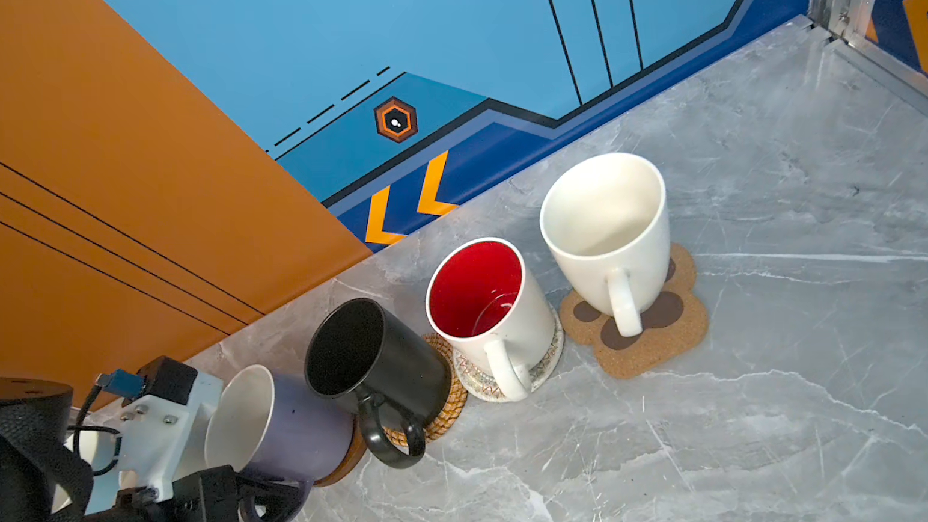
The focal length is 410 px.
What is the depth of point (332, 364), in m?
0.346
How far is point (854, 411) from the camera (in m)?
0.250
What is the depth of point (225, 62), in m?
0.365
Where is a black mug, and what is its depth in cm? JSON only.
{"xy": [381, 361], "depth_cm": 30.0}
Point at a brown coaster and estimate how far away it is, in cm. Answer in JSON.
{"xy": [674, 320], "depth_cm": 31.5}
